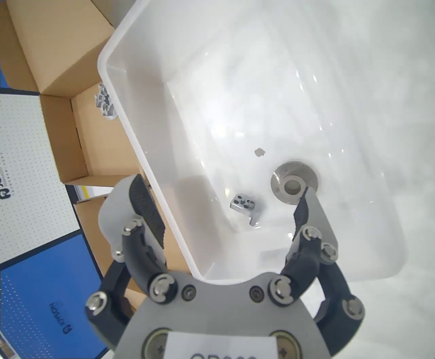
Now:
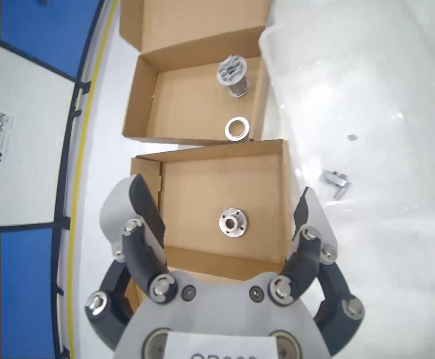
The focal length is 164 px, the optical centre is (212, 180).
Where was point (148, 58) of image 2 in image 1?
[49, 93]
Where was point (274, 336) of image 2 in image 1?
on the gripper
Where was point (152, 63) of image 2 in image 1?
[57, 94]
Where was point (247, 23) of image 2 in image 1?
[99, 35]
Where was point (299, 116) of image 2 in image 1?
[200, 133]
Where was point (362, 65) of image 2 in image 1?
[261, 37]
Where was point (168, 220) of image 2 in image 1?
hidden
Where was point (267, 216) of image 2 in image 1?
hidden
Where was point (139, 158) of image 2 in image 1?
[80, 203]
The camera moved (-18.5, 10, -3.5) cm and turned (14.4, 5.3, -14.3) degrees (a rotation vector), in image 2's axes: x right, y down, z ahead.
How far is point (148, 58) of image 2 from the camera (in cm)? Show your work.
In image 1: (49, 93)
Lens distortion: too large to triangulate
Depth ≈ 38.2 cm
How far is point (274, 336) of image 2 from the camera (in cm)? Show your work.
In image 1: it moves with the camera, so can't triangulate
Depth ≈ 4.8 cm
